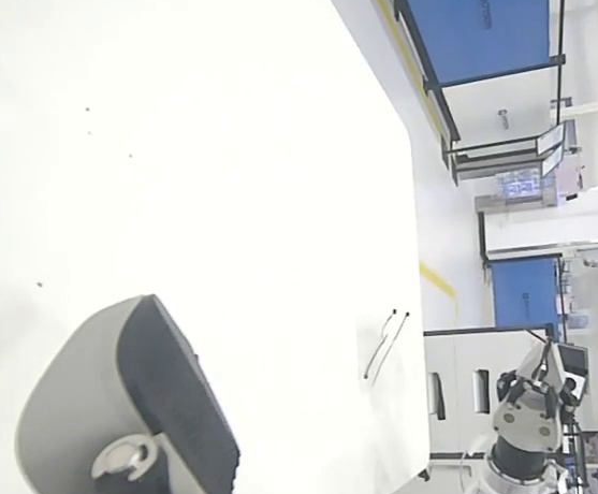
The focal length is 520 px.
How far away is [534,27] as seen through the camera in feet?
7.98

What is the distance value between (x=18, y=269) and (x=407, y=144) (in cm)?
67.3

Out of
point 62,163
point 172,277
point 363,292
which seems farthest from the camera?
point 363,292

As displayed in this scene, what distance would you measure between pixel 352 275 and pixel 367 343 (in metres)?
0.09

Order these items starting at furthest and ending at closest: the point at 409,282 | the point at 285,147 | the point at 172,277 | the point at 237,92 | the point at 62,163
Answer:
the point at 409,282
the point at 285,147
the point at 237,92
the point at 172,277
the point at 62,163

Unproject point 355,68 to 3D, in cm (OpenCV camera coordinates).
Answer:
(7.4, -22.3, 63.8)

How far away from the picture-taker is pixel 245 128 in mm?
413

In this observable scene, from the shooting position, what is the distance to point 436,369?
52.52 inches

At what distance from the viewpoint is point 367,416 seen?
21.88 inches

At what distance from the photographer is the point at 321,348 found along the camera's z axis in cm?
48.1

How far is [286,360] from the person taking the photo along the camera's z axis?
0.42m

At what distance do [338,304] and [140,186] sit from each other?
27.1cm

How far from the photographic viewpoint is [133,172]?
0.31m

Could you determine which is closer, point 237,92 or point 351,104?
point 237,92

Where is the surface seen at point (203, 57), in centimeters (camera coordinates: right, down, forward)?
(-6.2, -12.9, 37.6)

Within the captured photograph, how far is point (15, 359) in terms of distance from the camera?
0.761 feet

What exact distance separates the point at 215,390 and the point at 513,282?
4.33 metres

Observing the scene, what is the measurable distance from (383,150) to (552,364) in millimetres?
396

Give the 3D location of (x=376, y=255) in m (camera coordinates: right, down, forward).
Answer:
(0.103, 0.011, 0.646)

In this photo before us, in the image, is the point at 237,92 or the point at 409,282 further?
the point at 409,282

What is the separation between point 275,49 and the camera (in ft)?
1.54

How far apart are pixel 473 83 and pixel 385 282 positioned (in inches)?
106.17

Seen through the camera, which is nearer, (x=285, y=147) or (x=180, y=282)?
(x=180, y=282)
